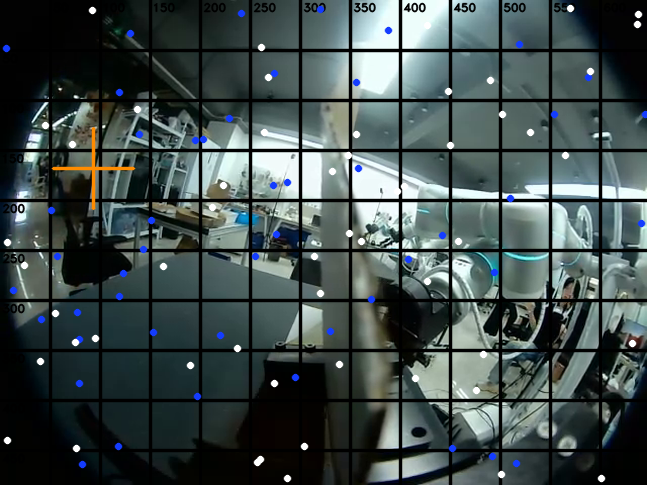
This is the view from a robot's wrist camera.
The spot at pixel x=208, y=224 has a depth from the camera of 1.19 m.
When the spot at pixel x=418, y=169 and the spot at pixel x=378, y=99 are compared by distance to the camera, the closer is the spot at pixel x=378, y=99.
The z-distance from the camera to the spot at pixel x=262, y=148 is 4.30 m.
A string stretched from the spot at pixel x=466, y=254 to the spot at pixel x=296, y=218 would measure 4.24 m.
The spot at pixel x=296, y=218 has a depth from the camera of 4.42 m.
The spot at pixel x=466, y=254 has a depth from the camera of 0.36 m.
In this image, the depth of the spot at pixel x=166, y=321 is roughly 0.28 m.
